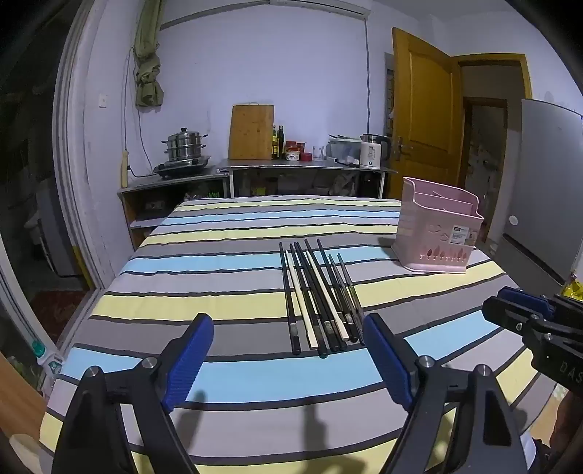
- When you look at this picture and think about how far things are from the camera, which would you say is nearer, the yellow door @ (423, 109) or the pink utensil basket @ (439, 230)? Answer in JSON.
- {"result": "pink utensil basket"}
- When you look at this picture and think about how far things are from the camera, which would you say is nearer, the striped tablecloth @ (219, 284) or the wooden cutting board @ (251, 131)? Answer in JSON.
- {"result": "striped tablecloth"}
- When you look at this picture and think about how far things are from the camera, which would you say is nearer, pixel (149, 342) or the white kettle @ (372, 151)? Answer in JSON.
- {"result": "pixel (149, 342)"}
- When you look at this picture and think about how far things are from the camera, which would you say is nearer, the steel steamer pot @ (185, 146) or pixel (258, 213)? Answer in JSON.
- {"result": "pixel (258, 213)"}
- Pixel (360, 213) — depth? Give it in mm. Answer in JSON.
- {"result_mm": 571}
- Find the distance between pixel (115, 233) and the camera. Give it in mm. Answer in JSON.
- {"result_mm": 1077}
